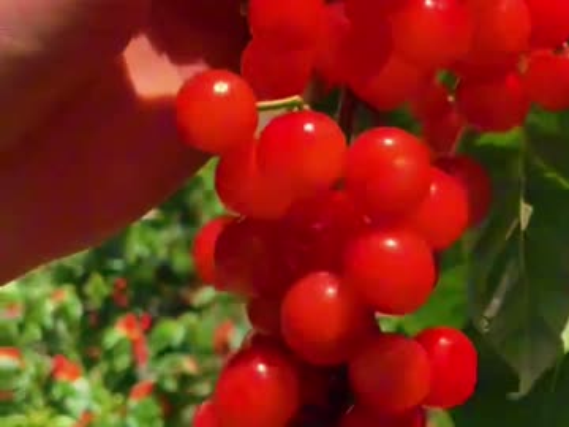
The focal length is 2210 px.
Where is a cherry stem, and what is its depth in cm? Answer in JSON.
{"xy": [346, 111], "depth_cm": 49.3}
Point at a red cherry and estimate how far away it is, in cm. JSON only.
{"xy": [324, 320], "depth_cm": 46.1}
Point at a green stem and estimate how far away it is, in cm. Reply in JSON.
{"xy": [283, 103], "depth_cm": 48.4}
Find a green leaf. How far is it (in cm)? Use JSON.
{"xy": [555, 239], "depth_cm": 54.6}
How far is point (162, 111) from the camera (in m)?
0.64
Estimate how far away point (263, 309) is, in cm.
48.6
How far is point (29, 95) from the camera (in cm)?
58.3
